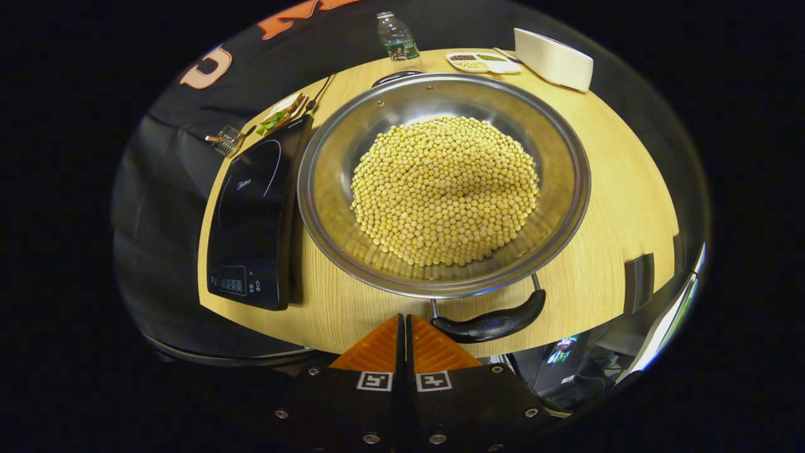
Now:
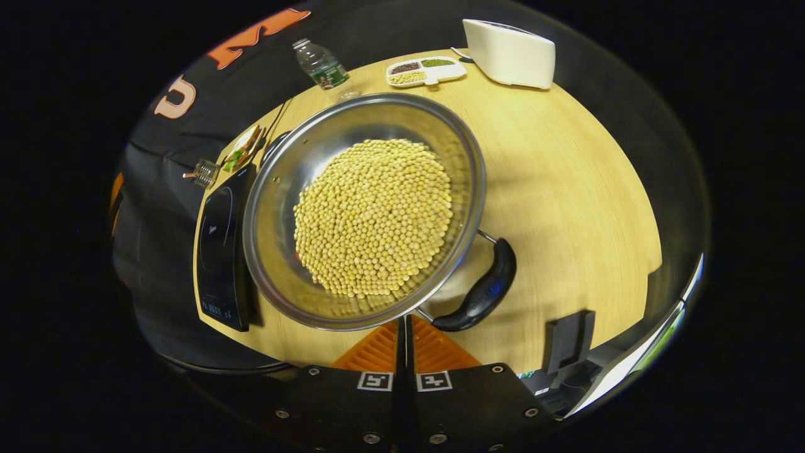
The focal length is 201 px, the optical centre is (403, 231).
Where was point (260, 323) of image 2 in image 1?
[299, 300]
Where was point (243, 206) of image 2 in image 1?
[300, 151]
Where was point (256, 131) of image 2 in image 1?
[299, 97]
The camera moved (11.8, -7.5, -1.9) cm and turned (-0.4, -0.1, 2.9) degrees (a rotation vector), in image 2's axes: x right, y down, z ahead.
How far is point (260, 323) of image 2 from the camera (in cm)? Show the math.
Same point in image 1: (299, 300)
Lens distortion: too large to triangulate
Depth ≈ 24.7 cm
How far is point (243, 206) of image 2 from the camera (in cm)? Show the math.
Same point in image 1: (300, 151)
Lens distortion: too large to triangulate
Depth ≈ 26.0 cm
